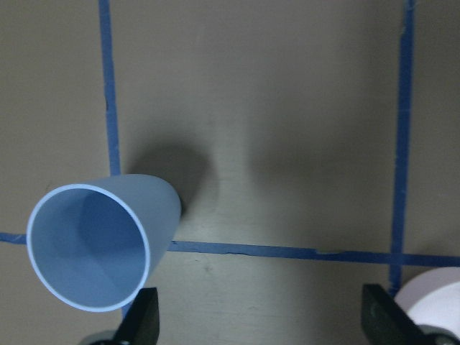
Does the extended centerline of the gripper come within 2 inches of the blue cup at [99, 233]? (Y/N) N
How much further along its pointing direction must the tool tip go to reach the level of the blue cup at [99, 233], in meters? 0.102 meters
